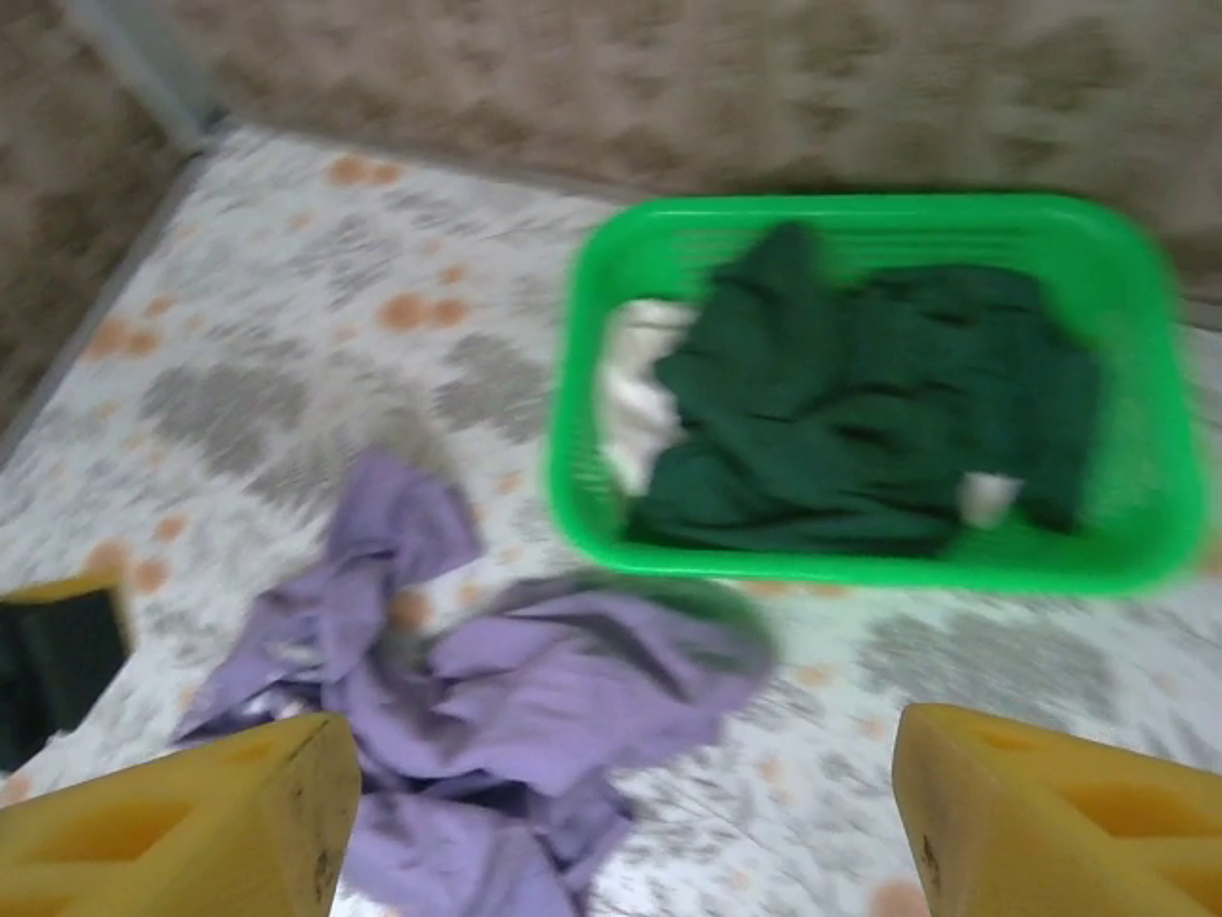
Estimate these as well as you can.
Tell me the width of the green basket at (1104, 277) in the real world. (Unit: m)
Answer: About 0.370 meters
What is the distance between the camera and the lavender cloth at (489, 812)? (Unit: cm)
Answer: About 40.6 centimeters
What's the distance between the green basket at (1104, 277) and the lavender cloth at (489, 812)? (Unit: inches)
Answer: About 19.8 inches
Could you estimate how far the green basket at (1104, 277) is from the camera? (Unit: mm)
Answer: About 481 millimeters
